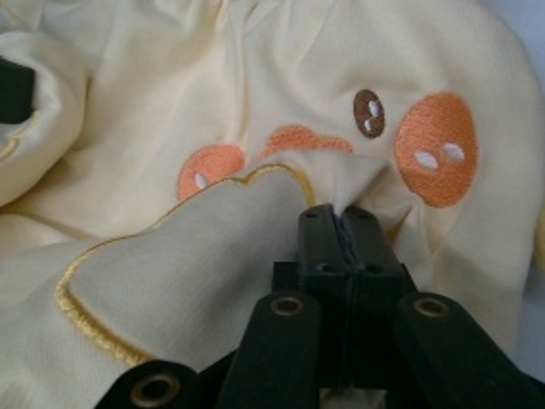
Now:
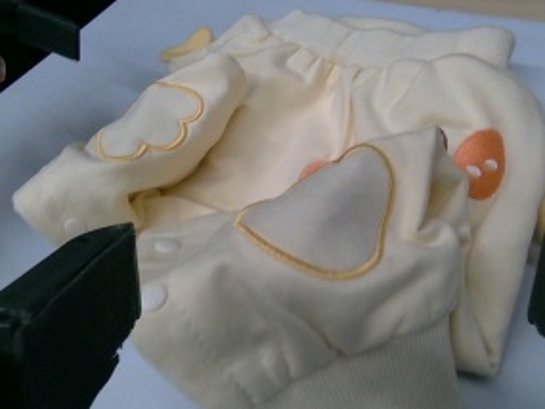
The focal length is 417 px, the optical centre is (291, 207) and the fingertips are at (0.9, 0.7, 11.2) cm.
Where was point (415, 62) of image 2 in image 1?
out of view
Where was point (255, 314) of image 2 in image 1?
out of view
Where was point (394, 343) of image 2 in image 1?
out of view
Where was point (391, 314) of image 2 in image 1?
out of view
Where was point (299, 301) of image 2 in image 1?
out of view
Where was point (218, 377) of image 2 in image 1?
out of view
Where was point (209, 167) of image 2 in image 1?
[62, 166]
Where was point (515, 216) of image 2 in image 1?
[501, 244]
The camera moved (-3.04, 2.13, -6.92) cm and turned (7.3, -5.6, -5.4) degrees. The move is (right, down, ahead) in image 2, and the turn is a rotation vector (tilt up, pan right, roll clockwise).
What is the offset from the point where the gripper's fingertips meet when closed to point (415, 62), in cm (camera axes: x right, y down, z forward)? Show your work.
Match in image 1: out of view, so can't triangulate
Estimated depth ≈ 20.9 cm
Right of the camera = (x - centre x) * depth / focal length = (415 - 291) * 20.9 / 417 = 6.2 cm
Down from the camera = (y - centre y) * depth / focal length = (62 - 207) * 20.9 / 417 = -7.3 cm
From the fingertips = (right, down, depth) - fingertips = (6.2, -7.3, 20.9) - (0.9, 0.7, 11.2) = (5.3, -8.0, 9.7) cm
Would closing now pinch that exact spot? no
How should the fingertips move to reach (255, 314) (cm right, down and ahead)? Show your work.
Match in image 1: out of view, so can't triangulate
Estimated depth ≈ 13.1 cm
Right of the camera = (x - centre x) * depth / focal length = (255 - 291) * 13.1 / 417 = -1.1 cm
Down from the camera = (y - centre y) * depth / focal length = (314 - 207) * 13.1 / 417 = 3.4 cm
From the fingertips = (right, down, depth) - fingertips = (-1.1, 3.4, 13.1) - (0.9, 0.7, 11.2) = (-2.0, 2.7, 1.9) cm
Would closing now pinch that exact spot? no
